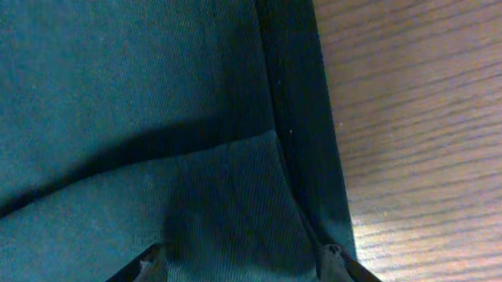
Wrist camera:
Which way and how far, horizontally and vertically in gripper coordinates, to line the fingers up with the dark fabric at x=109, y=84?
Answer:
0.049 meters to the left / 0.052 meters up
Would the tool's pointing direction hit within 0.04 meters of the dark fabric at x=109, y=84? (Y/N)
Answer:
N
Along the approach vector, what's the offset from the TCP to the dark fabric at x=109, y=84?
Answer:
Approximately 0.036 meters
